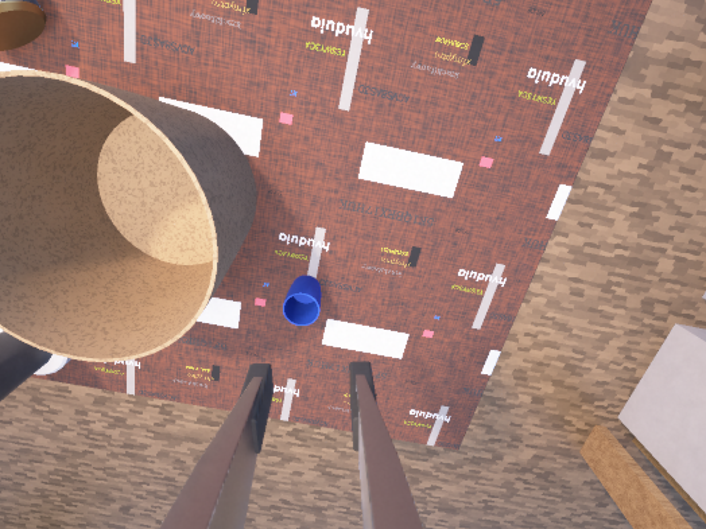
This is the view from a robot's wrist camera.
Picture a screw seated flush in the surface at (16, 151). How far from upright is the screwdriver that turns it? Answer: 86°
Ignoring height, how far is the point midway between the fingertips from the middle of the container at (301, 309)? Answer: 9.3 cm
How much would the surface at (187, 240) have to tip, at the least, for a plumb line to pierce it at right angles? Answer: 0°
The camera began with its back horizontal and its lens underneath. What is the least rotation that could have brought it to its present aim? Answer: 21°
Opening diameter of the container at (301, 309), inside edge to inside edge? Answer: 3.5 cm
